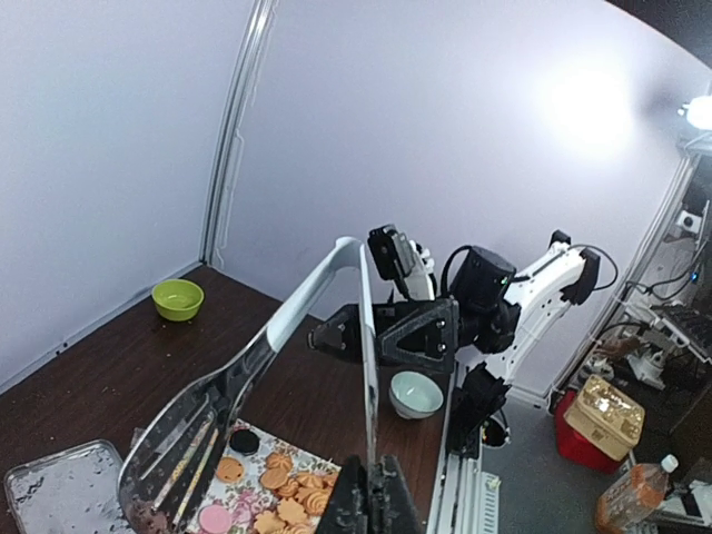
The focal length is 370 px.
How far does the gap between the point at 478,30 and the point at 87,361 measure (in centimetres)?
98.6

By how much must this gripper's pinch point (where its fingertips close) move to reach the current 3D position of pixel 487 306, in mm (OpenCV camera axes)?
(136, -22, 313)

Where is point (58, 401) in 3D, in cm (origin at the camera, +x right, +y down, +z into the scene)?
(-50.1, 20.0, 44.7)

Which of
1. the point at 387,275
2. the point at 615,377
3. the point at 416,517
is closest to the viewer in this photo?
the point at 416,517

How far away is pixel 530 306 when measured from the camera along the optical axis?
1.571 feet

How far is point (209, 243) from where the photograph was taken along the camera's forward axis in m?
0.975

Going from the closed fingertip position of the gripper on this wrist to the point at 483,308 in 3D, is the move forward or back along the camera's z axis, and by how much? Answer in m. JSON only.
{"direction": "forward", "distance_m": 0.315}

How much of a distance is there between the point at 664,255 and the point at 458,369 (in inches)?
22.49

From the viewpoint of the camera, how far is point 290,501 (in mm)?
454

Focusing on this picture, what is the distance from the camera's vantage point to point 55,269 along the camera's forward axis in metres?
0.493

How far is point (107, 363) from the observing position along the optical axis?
1.827ft

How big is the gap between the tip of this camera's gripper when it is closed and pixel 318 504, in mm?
451

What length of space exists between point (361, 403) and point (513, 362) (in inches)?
11.73

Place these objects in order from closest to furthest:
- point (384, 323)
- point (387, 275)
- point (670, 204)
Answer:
point (387, 275)
point (384, 323)
point (670, 204)

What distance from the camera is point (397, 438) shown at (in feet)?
2.128

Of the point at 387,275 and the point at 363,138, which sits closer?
the point at 387,275

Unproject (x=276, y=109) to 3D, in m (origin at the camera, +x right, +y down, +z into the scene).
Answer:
(-0.212, -0.399, 0.810)

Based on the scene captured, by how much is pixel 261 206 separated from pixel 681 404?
108.12 inches

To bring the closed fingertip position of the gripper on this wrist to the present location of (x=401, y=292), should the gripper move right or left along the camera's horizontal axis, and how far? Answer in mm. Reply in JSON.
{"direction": "right", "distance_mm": 35}

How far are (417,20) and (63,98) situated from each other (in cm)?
67.3

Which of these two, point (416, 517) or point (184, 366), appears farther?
point (184, 366)

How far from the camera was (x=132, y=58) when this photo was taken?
0.477m

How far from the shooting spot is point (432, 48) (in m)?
0.666

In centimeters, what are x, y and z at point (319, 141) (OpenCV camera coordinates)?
(-10.5, -31.1, 81.1)

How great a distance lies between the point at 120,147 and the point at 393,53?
0.571 meters

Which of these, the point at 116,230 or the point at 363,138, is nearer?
the point at 116,230

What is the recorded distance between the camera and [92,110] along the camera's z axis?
45.4 cm
